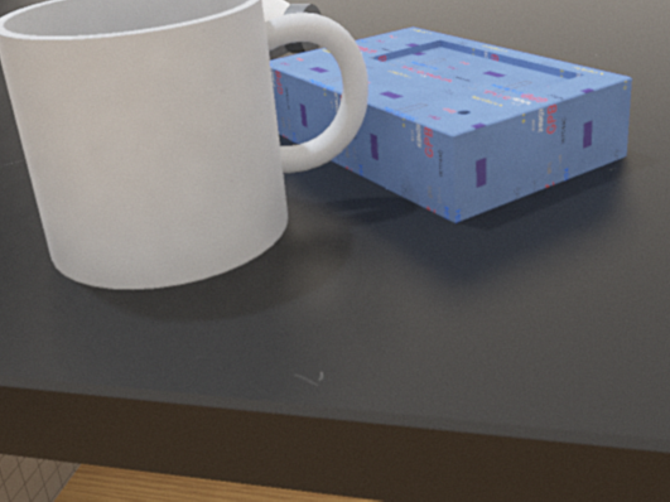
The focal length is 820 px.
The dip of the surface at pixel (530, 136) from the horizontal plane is 90 deg.
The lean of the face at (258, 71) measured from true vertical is 0 deg.
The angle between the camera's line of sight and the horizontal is 28 deg.
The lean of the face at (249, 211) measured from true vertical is 0 deg.
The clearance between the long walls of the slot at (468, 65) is 4.4 cm.
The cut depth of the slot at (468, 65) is 0.4 cm.
